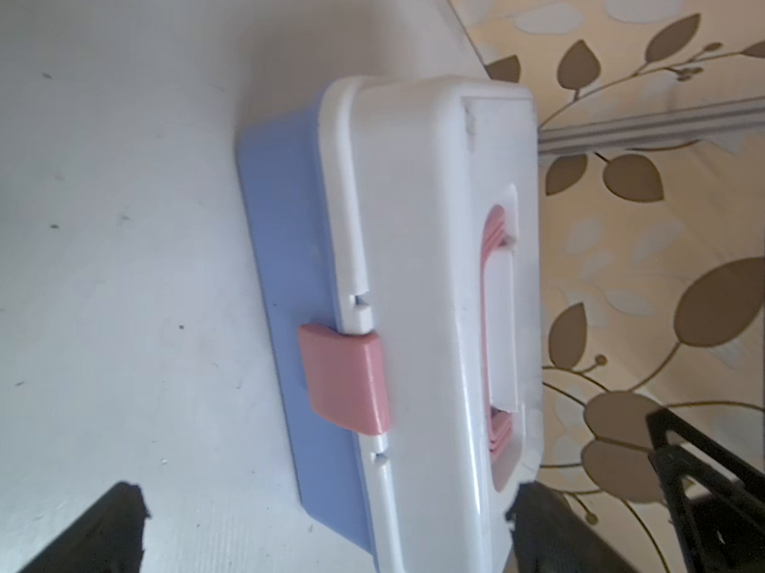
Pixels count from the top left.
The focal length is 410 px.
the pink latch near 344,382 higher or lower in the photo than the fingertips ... higher
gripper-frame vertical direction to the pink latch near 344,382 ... down
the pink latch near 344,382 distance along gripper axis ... 0.099 meters
